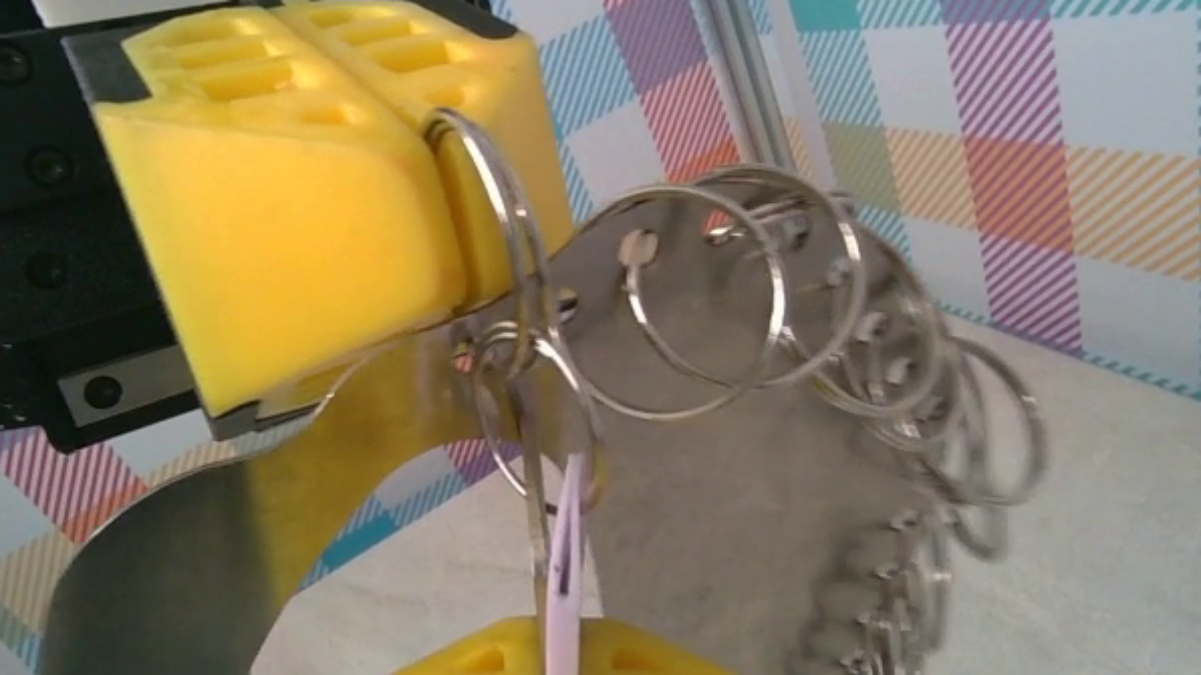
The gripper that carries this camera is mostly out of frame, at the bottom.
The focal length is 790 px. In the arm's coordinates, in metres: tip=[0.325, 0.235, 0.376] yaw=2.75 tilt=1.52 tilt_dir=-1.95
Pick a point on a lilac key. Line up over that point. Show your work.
Lilac key: pixel (561, 615)
Going straight down, the gripper lands at: (559, 665)
Error right in the image ≈ 0.007 m
Error up in the image ≈ -0.011 m, after correcting for the viewing angle (in raw pixels, the point is above the landing spot)
Image right, in the arm's axes = (cos(yaw), sin(yaw)) = (cos(2.75), sin(2.75)) = (-0.924, 0.382)
Image up, in the arm's axes = (-sin(yaw), cos(yaw)) = (-0.382, -0.924)
Move = error right * image right + error up * image up = 0.007 * (-0.924, 0.382) + (-0.011) * (-0.382, -0.924) = (-0.002, 0.013) m
Target = tip + move = (0.325, 0.235) + (-0.002, 0.013) = (0.323, 0.248) m
Distance to move = sqrt((-0.002)^2 + 0.013^2) = 0.013 m
Lined up before moving (within 0.02 m)? 0.013 < 0.02, so yes
